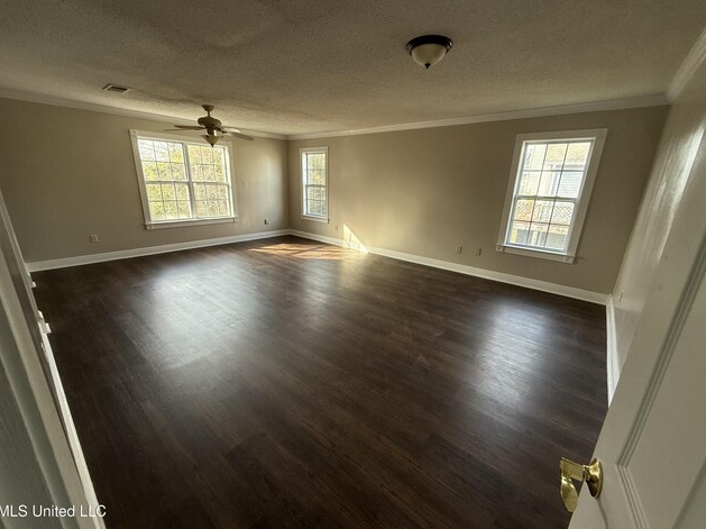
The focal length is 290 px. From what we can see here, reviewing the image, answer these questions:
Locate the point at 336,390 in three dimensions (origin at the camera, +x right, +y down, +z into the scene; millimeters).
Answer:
(-121, 907, 2105)

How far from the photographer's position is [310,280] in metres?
4.33

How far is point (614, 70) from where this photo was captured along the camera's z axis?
2.43m

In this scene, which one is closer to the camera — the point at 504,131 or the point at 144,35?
the point at 144,35

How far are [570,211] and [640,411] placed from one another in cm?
416

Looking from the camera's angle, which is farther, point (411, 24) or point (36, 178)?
point (36, 178)

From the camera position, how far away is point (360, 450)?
164cm

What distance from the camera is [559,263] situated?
3.99 meters

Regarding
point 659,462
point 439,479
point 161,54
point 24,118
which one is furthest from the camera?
point 24,118

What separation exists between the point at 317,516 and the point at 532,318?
3036mm

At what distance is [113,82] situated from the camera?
312 centimetres

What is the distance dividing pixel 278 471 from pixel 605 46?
11.1 ft

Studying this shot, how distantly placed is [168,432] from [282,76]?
299 cm

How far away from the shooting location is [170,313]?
315 centimetres

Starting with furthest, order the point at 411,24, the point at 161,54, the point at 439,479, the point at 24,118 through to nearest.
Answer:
the point at 24,118 > the point at 161,54 > the point at 411,24 > the point at 439,479

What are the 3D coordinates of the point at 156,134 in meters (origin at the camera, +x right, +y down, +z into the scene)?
(-3.32, -2.20, 4.99)

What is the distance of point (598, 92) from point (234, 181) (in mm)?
6021

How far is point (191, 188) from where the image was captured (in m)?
5.68

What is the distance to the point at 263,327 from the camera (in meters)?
2.94

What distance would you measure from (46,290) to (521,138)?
6.39m

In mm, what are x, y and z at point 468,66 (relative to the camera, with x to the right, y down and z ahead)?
(958, -1635, 2428)

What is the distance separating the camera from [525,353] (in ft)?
8.65

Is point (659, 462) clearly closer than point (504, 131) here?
Yes
